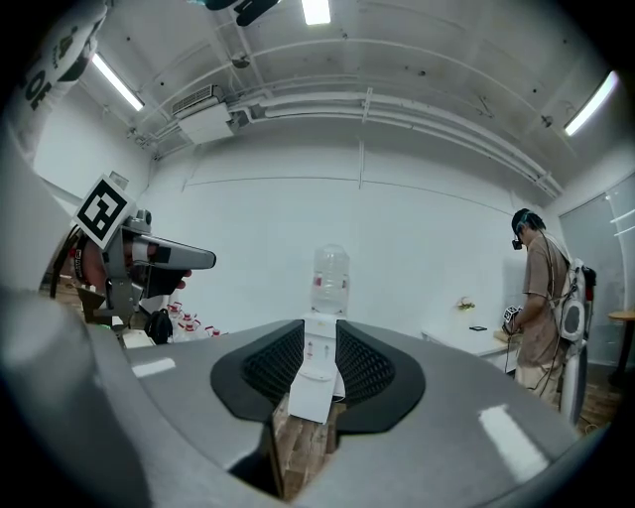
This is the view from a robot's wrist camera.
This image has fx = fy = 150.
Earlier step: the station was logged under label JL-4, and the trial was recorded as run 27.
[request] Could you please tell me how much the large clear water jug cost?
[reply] I'm afraid the photo can't show what the jug cost.
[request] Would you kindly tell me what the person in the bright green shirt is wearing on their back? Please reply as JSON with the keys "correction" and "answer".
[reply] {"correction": "The person's shirt is tan or brown, not bright green.", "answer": "a backpack-like pack"}
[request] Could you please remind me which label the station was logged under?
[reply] JL-4
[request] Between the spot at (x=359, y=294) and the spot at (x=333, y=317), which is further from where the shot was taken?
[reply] The spot at (x=359, y=294).
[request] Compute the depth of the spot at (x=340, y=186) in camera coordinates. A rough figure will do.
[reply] 144 cm.
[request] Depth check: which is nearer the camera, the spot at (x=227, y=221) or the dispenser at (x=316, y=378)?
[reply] The dispenser at (x=316, y=378).
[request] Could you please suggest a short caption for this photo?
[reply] Gripper facing a white water dispenser
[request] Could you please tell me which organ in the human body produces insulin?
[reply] The pancreas
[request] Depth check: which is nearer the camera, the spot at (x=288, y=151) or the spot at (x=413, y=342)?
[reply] The spot at (x=413, y=342).
